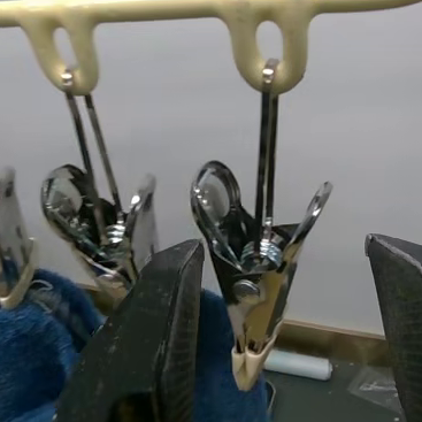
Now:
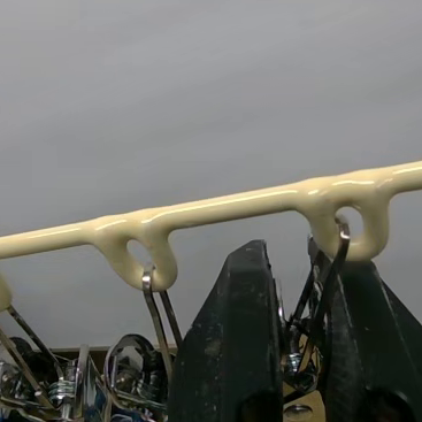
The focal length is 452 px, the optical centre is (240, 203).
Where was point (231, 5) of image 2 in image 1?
out of view
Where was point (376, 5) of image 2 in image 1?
out of view
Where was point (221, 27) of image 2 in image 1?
out of view
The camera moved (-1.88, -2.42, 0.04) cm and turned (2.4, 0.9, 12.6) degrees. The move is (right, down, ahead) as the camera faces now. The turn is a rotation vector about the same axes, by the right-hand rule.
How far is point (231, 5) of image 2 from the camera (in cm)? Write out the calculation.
Same point in image 1: out of view, so can't triangulate
Depth ≈ 62.6 cm
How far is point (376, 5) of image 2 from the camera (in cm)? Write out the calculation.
Same point in image 1: out of view, so can't triangulate
Depth ≈ 61.0 cm
